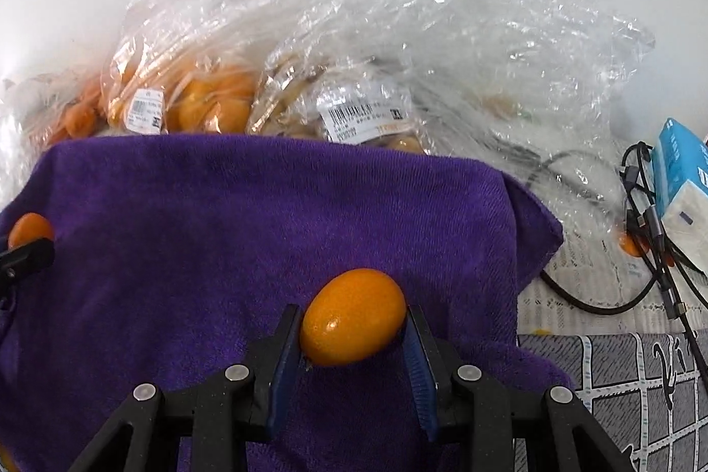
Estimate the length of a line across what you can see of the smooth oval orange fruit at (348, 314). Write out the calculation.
True size ≈ 3.0 cm
Endpoints: (328, 282), (372, 353)
Apparent size = √((372 - 328)² + (353 - 282)²) = 84 px
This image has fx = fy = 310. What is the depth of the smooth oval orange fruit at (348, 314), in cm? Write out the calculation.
Distance = focal length · true size / apparent size = 310 · 3.0 / 84 = 11.1 cm
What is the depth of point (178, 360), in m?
0.12
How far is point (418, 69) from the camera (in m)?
0.17
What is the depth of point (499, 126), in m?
0.19
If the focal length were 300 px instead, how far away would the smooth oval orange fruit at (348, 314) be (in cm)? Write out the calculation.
Distance = focal length · true size / apparent size = 300 · 3.0 / 84 = 10.7 cm
